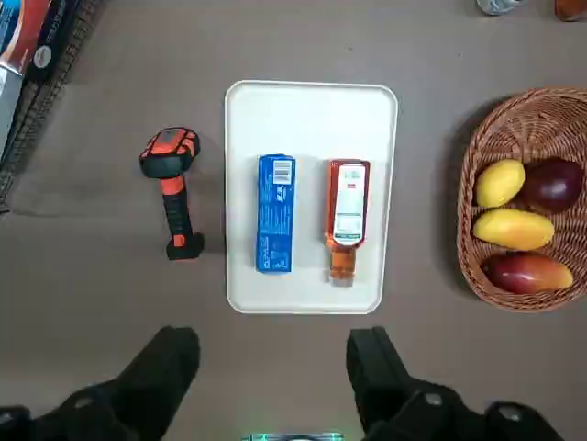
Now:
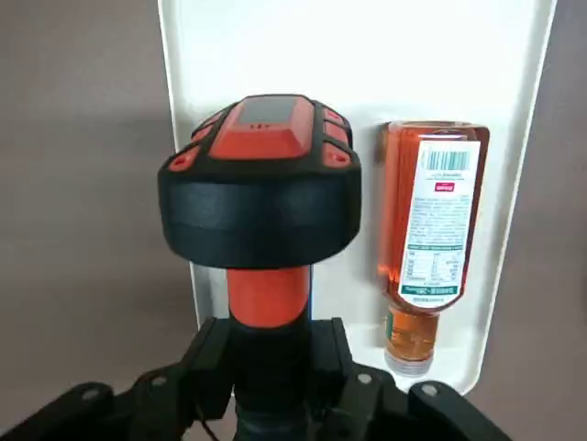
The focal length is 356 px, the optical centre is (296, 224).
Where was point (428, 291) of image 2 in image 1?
[347, 236]
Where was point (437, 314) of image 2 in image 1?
[353, 250]
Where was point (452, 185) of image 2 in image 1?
[354, 185]
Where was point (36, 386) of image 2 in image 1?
[119, 313]
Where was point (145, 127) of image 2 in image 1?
[209, 158]
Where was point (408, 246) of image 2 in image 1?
[337, 214]
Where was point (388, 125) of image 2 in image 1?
[329, 161]
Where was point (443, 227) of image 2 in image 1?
[352, 204]
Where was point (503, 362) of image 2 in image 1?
[395, 291]
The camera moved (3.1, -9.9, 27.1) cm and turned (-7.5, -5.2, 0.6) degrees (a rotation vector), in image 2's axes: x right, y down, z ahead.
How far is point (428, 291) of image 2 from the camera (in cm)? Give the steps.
Match in image 1: (347, 236)
Lens distortion: small
Corrected for the turn = (347, 236) rotated by (7.5, 5.2, -0.6) degrees = (381, 188)
Disparity in y = 188 - 291 = -103 px
Pixels from centre = 188 - 224 = -36 px
Depth = (focal length * move down - pixels from centre * move ahead) / disparity = (356 * (-9.9) - (-36) * 27.1) / (-103) = (-3524.4 - (-975.6)) / (-103) = -2548.8 / (-103) = 24.7 cm
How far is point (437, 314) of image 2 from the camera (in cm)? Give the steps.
Match in image 1: (353, 250)
Lens distortion: small
Corrected for the turn = (353, 250) rotated by (7.5, 5.2, -0.6) degrees = (387, 203)
Disparity in y = 203 - 314 = -111 px
Pixels from centre = 203 - 224 = -21 px
Depth = (focal length * move down - pixels from centre * move ahead) / disparity = (356 * (-9.9) - (-21) * 27.1) / (-111) = (-3524.4 - (-569.1)) / (-111) = -2955.3 / (-111) = 26.6 cm
